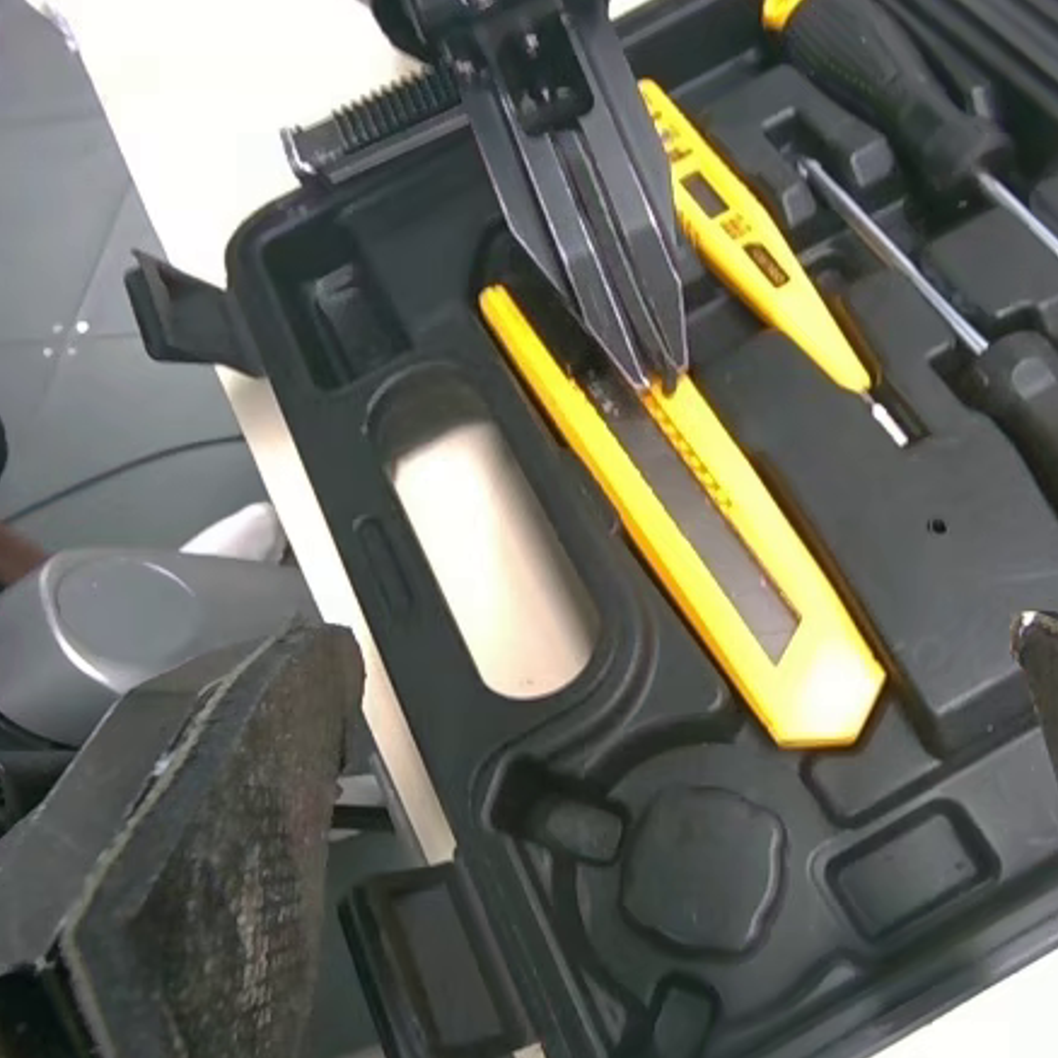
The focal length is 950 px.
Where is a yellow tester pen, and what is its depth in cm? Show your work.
Pixel: (762, 225)
Opposite edges: (716, 269), (774, 221)
Size in pixels = sqrt((774 - 716)^2 + (269 - 221)^2) = 75 px
True size ≈ 1.7 cm
Depth = focal length * true size / size in pixels = 950 * 1.7 / 75 = 21.5 cm
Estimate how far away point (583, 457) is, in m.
0.196
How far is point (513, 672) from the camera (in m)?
0.186
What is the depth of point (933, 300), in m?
0.192
